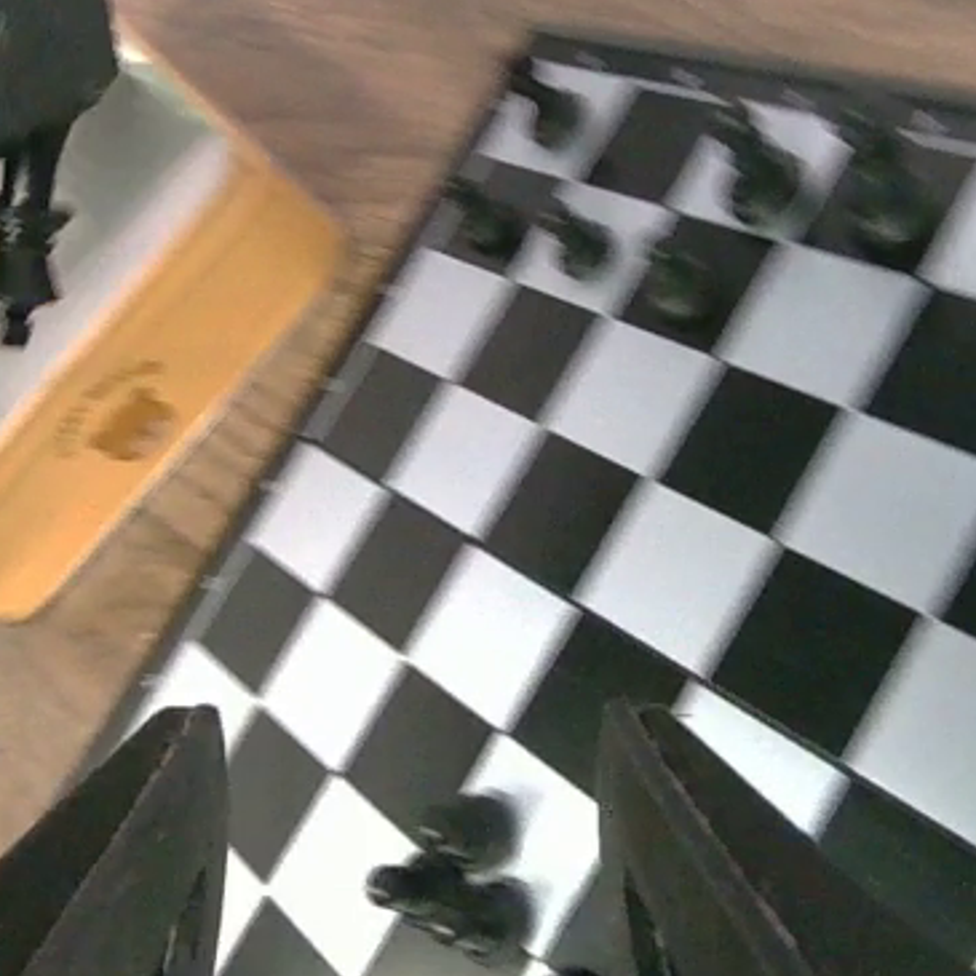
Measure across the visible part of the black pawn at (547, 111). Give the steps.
True span ≈ 2.3 cm
Edges: (508, 81), (574, 132)
Span in pixels = √((574 - 508)² + (132 - 81)²) = 83 px
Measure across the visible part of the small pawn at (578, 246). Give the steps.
True span ≈ 1.9 cm
Edges: (538, 223), (605, 261)
Span in pixels = √((605 - 538)² + (261 - 223)²) = 77 px
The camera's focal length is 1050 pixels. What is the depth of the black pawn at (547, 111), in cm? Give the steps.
Distance = focal length · true span / span in pixels = 1050 · 2.3 / 83 = 29.1 cm
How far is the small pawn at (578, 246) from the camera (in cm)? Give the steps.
Distance = focal length · true span / span in pixels = 1050 · 1.9 / 77 = 25.9 cm
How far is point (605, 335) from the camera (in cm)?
25.5
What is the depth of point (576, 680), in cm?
22.5
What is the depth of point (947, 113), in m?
0.23
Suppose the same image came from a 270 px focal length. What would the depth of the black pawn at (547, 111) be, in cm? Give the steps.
Distance = focal length · true span / span in pixels = 270 · 2.3 / 83 = 7.5 cm
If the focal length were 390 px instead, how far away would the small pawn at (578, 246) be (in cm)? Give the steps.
Distance = focal length · true span / span in pixels = 390 · 1.9 / 77 = 9.6 cm
